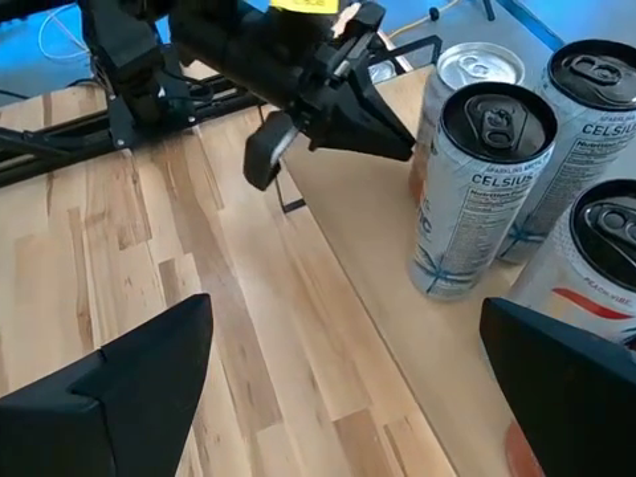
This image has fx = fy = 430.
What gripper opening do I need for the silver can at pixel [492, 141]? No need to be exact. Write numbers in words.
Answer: two inches
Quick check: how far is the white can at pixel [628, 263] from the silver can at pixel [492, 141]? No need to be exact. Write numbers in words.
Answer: three inches
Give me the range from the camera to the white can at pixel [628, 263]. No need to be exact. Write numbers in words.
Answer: six inches
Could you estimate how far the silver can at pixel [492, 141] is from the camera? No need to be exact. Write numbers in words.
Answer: eight inches
